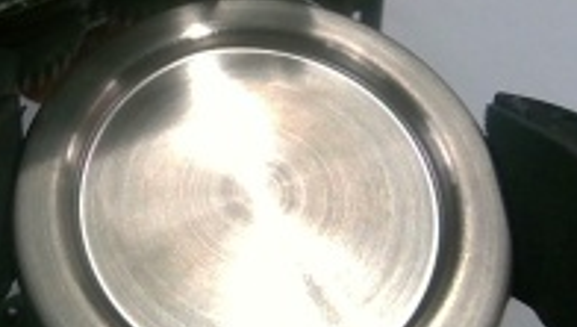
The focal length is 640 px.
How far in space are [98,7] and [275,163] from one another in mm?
60

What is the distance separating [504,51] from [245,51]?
302mm

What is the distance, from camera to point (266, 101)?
87 mm

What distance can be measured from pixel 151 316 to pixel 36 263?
0.048ft

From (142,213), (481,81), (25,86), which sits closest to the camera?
(142,213)

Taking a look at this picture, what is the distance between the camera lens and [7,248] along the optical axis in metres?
0.079

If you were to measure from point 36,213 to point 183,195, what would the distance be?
0.018 metres

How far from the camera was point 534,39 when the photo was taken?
367mm

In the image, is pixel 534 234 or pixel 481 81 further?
pixel 481 81

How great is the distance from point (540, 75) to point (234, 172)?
30.4cm

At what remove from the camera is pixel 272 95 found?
0.286 feet

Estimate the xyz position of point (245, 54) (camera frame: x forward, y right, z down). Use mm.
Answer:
(89, -6, -15)

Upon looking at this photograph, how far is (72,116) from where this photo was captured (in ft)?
0.266

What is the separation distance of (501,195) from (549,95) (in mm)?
278

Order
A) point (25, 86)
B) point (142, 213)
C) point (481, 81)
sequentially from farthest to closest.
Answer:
point (481, 81)
point (25, 86)
point (142, 213)

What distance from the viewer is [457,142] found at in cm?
8.6

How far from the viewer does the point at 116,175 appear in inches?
3.14

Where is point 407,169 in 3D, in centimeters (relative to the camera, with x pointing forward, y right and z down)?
(8.4, 1.5, 0.1)

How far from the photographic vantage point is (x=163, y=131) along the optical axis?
0.083 meters

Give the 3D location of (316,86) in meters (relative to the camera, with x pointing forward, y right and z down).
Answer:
(0.089, 0.004, -0.011)

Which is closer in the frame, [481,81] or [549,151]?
[549,151]

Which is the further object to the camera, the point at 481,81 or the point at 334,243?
the point at 481,81

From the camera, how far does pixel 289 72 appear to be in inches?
3.51
